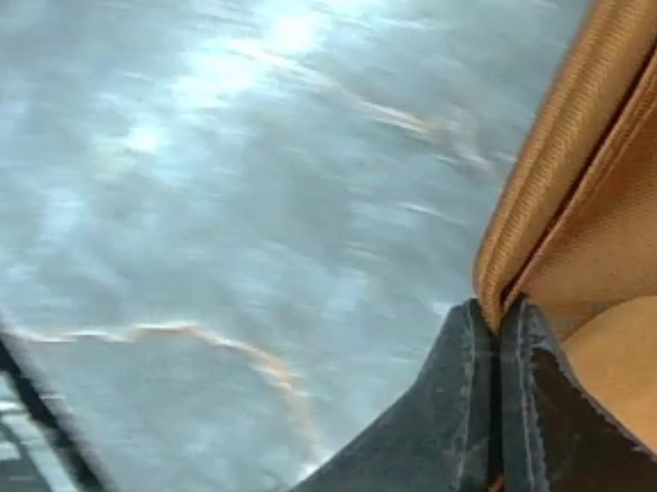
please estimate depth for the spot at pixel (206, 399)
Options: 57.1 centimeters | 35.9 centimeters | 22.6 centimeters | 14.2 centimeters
22.6 centimeters
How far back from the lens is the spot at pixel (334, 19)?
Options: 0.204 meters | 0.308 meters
0.204 meters
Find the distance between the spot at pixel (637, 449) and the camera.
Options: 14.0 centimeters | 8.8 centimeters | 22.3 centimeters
8.8 centimeters
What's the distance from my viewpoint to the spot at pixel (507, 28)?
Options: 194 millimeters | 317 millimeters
194 millimeters
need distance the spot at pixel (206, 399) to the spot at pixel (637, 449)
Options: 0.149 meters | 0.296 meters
0.149 meters
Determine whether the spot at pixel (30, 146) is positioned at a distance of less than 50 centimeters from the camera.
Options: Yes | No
Yes
